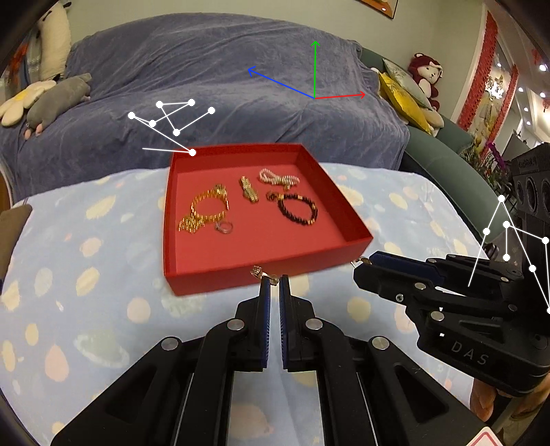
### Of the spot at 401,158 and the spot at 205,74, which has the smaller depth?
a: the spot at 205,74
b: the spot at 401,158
a

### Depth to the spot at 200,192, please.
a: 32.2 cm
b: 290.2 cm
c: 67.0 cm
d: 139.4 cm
a

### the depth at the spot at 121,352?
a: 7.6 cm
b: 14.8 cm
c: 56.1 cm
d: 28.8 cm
b

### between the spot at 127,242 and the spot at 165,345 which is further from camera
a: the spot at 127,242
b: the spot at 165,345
a

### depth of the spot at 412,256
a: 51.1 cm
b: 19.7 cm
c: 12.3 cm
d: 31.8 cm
d

